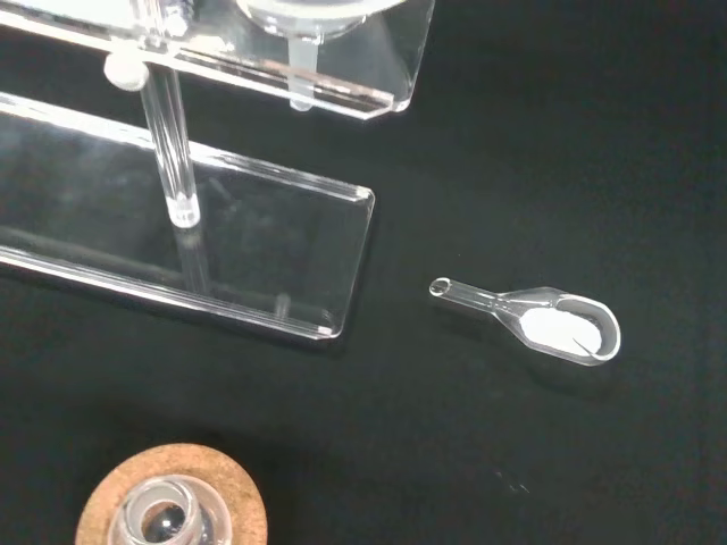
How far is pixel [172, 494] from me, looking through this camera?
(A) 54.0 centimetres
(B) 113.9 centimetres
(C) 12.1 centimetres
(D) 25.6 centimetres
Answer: (D) 25.6 centimetres
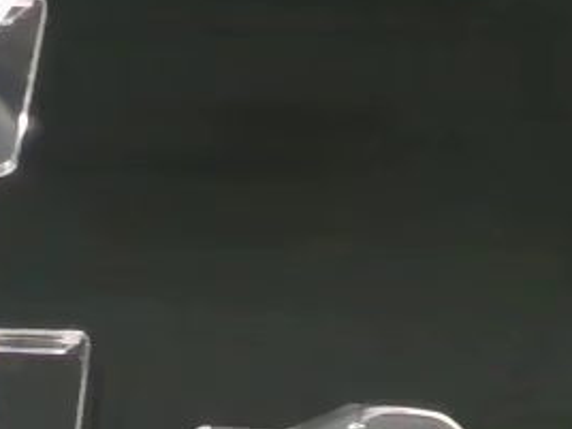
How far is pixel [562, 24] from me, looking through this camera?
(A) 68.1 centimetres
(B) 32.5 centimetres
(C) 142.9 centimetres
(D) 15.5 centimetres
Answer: (A) 68.1 centimetres
